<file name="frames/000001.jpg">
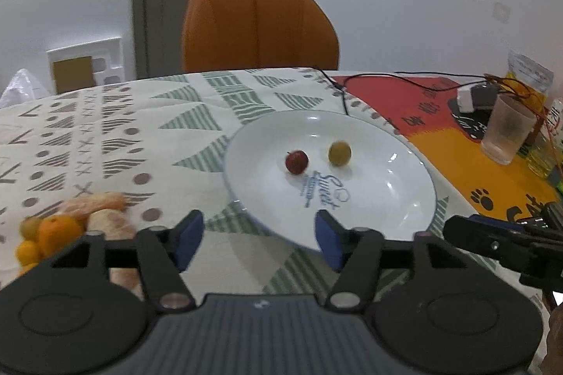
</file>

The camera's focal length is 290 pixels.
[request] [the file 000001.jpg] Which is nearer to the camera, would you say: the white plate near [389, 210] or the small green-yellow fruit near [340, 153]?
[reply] Looks like the white plate.
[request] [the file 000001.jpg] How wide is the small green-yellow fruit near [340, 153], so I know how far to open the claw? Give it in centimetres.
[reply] Maybe 2.6 cm.
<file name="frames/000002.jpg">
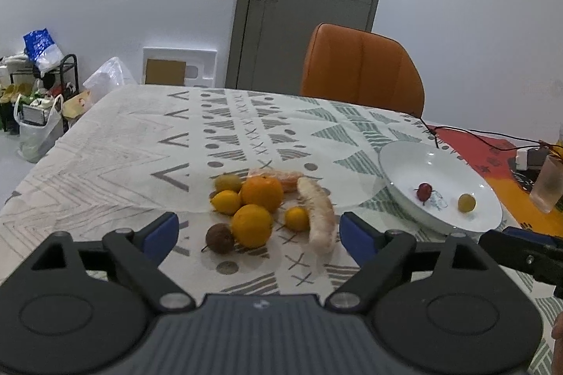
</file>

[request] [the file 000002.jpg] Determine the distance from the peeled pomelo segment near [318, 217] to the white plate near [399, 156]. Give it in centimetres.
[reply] Looks like 20.7 cm.
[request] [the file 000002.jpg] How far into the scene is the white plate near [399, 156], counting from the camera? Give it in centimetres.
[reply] 39.0 cm from the camera.
